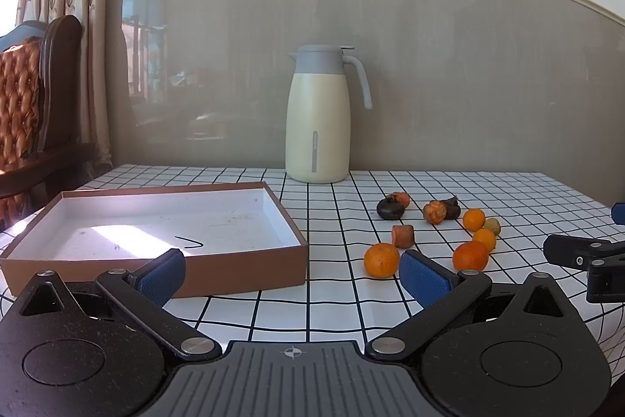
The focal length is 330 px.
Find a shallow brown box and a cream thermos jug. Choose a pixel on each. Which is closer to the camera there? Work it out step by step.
Shallow brown box: pixel (236, 237), depth: about 41.7 cm
Cream thermos jug: pixel (319, 113), depth: about 61.4 cm
Comparison: 41.7 < 61.4
Closer: shallow brown box
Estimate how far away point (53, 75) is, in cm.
58.9
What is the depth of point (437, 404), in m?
0.043
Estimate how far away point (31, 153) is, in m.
0.567
